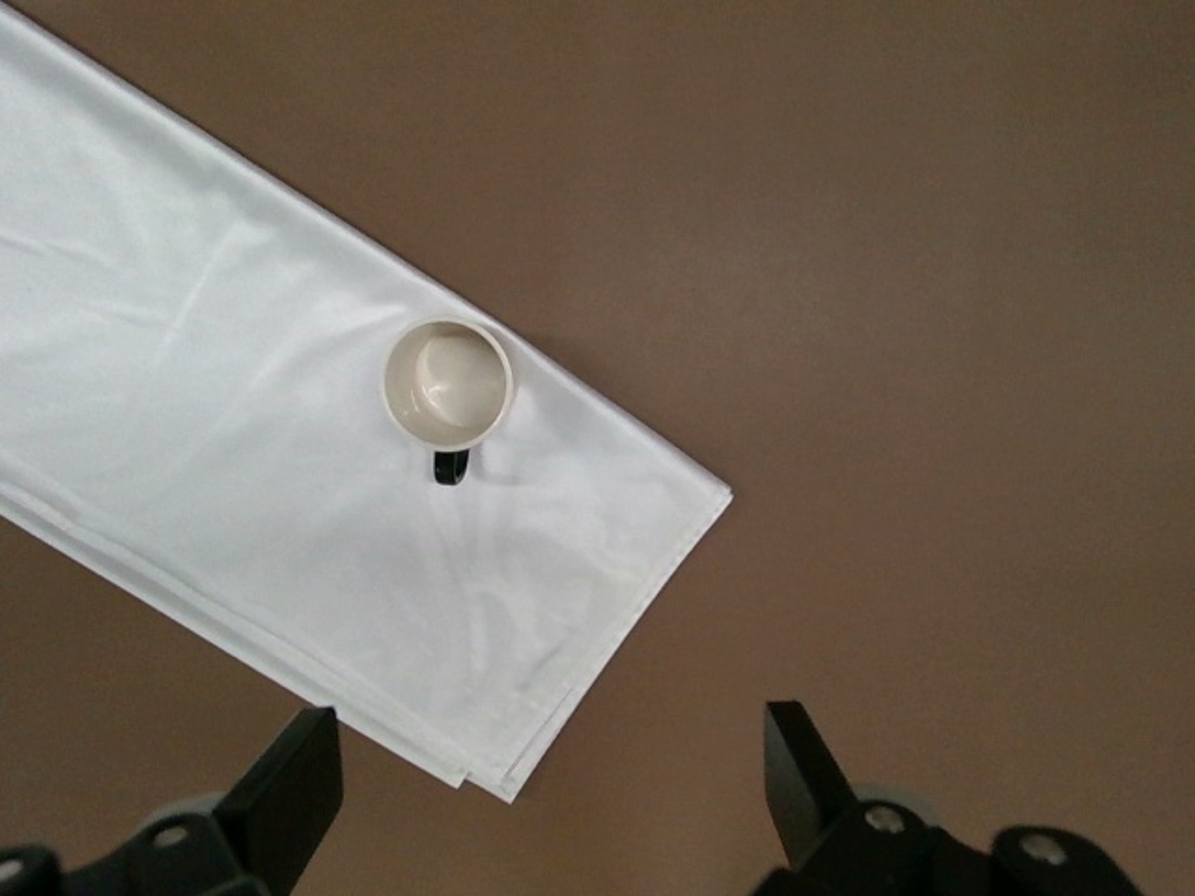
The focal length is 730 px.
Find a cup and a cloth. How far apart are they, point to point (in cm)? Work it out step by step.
Cup: at (450, 381), depth ≈ 59.0 cm
Cloth: at (200, 443), depth ≈ 59.5 cm
Gap across the image ≈ 21.6 cm
Depth gap = 59.5 - 59.0 = 0.5 cm
Total distance = √(gap across the image² + depth gap²) = √(21.6² + 0.5²) = 21.6 cm
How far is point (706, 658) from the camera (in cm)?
62.1
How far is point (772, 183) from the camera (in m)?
0.572
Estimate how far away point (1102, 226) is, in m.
0.574
